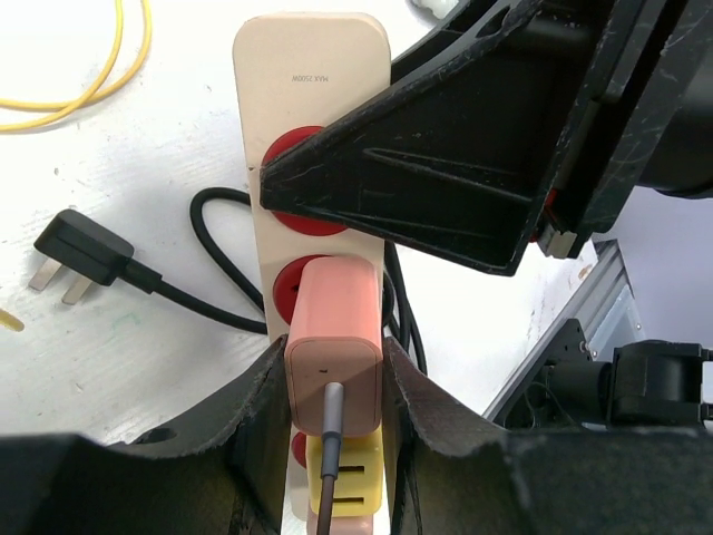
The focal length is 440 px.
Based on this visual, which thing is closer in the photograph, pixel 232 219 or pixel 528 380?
pixel 232 219

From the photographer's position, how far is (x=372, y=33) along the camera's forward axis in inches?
4.52

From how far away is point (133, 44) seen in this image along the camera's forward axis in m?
0.242

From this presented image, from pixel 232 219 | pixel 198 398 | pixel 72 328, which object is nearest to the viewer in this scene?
pixel 72 328

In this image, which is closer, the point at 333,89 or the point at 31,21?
the point at 333,89

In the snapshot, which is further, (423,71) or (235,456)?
(423,71)

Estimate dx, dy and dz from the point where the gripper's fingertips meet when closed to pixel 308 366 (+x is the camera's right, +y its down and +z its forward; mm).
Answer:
(-7, 2, -28)

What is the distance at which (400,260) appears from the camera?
0.356 meters

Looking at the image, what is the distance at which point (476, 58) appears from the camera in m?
0.103

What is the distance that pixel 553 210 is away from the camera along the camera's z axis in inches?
5.07

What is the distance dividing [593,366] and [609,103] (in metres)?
0.386

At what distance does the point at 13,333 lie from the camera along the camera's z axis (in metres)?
0.194

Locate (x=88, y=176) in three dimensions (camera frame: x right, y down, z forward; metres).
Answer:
(-0.141, -0.048, 0.221)

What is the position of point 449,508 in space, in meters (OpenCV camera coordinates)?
(0.009, 0.026, 0.047)

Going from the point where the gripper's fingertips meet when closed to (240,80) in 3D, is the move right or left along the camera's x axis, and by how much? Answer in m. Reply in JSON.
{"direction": "left", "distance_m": 0.027}

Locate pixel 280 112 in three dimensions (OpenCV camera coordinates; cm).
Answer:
(-2.4, -4.6, 12.6)

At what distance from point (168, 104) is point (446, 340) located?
27.7 centimetres

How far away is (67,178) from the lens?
0.214 m

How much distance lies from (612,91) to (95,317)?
0.233 metres

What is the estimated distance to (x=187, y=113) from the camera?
25.8 cm

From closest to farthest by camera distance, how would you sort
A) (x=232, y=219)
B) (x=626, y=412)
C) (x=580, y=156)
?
(x=580, y=156) < (x=232, y=219) < (x=626, y=412)

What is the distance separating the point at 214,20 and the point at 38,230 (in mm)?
169

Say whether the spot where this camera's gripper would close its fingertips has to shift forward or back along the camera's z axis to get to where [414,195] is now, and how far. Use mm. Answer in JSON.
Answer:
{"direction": "back", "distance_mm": 22}

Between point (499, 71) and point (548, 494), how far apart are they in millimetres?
101

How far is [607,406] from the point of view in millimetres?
402

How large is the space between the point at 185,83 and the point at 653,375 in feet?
1.378

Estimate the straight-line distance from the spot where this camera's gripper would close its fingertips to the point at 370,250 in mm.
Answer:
33
